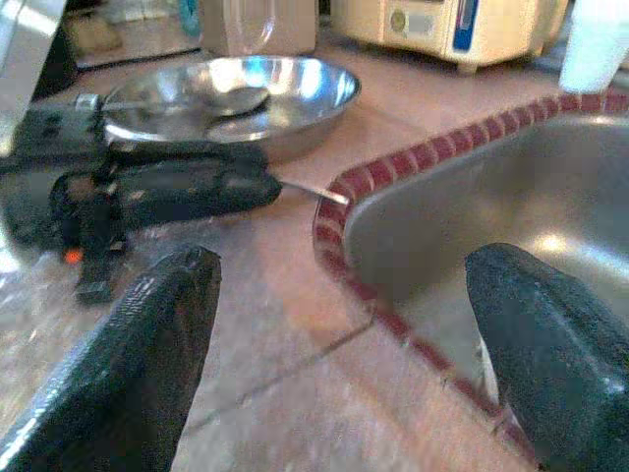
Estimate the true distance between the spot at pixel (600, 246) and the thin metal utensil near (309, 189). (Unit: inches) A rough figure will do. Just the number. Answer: 12
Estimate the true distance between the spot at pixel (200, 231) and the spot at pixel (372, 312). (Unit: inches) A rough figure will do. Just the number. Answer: 4
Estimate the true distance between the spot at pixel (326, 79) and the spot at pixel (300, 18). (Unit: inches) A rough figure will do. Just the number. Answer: 6
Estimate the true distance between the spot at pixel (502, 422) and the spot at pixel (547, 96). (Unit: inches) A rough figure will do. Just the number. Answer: 12
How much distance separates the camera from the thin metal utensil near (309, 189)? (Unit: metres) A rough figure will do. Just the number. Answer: 0.23
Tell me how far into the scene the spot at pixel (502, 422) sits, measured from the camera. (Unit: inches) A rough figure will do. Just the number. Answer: 5
